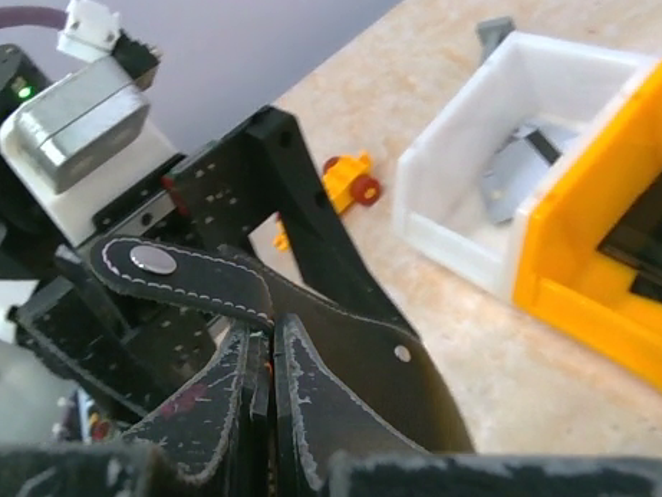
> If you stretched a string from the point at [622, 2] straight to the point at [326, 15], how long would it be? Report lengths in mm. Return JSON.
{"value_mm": 340}
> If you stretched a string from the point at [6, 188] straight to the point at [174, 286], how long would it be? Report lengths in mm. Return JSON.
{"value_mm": 205}
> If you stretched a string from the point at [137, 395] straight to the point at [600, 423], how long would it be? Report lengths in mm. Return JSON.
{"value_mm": 282}
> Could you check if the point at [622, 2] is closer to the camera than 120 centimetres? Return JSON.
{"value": true}
